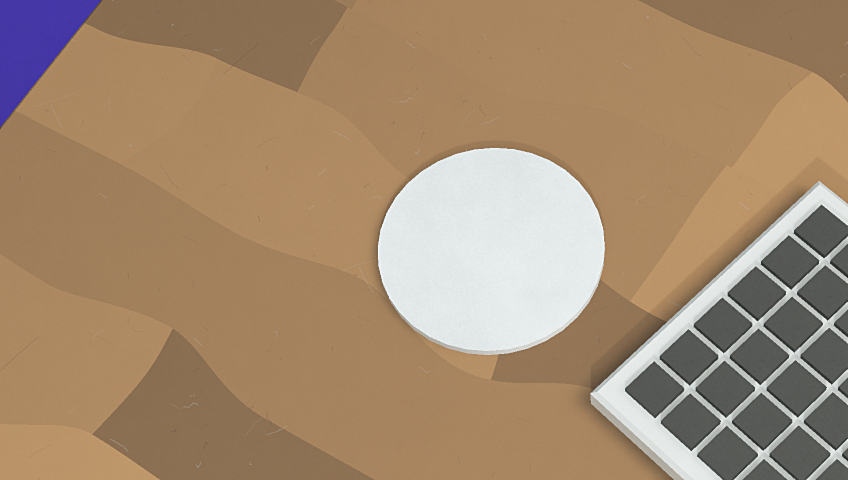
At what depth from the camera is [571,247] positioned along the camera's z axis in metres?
0.82

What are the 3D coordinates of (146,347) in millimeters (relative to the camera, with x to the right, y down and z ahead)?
(-113, 44, 826)

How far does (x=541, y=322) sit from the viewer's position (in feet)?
2.65

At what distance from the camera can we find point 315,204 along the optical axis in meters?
0.85

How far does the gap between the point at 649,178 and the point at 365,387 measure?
14.7cm

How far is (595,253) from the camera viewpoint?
0.82 meters

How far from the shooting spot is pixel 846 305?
2.584ft

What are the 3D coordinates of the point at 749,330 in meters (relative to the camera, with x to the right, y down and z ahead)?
(0.126, 0.035, 0.787)

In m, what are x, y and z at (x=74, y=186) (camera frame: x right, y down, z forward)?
(-0.149, -0.023, 0.865)

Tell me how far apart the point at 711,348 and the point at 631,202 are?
0.261ft

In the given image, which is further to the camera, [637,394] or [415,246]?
[415,246]

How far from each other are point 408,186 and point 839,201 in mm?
176

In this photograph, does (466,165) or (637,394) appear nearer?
(637,394)

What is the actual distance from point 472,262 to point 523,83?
89 millimetres

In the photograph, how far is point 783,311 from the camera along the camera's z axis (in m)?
0.79

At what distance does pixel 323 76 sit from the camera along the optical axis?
2.877ft

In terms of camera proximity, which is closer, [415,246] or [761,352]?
[761,352]

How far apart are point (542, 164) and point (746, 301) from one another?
10.8cm

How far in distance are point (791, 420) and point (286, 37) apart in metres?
0.28

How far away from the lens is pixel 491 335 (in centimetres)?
80.8

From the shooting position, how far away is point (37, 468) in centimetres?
80.7
